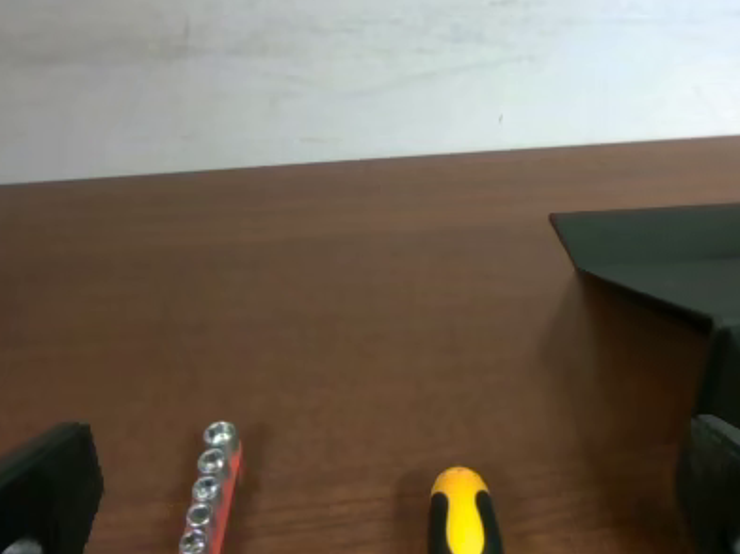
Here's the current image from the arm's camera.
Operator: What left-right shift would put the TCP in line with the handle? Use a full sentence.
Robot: The left-right offset of the handle with respect to the end effector is 28mm right.
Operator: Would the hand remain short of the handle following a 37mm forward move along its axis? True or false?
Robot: True.
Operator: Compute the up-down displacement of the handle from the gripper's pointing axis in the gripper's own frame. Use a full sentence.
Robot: In the gripper frame, the vertical correction needed to align with the handle is 131mm down.
